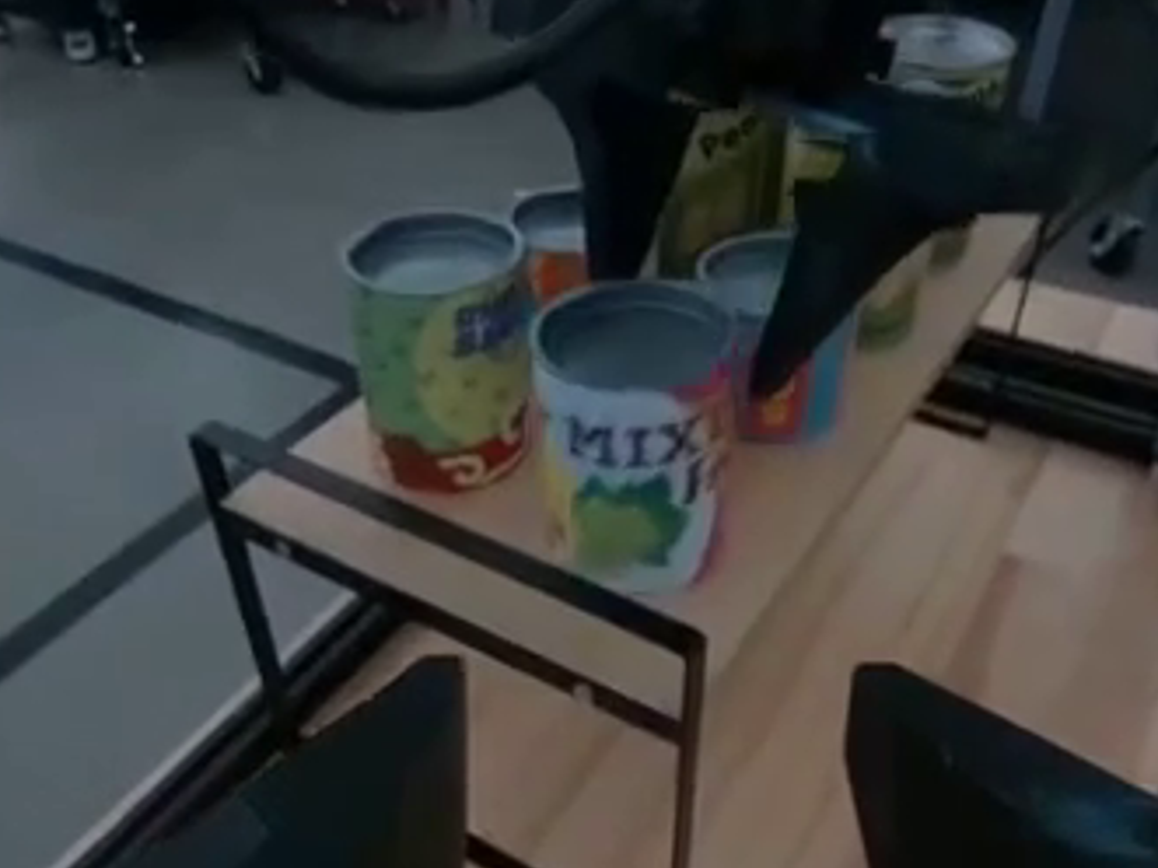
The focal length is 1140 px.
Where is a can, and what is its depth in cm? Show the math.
Pixel: (435, 260)
Endpoints: (428, 211), (463, 489)
Size in the image = sqrt((463 - 428)^2 + (489 - 211)^2) = 280 px
Actual size: about 10.1 cm
Depth = focal length * actual size / size in the image = 1140 * 10.1 / 280 = 41.1 cm
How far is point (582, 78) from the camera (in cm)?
33.4
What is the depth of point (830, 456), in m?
0.437
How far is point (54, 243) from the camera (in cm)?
279.6
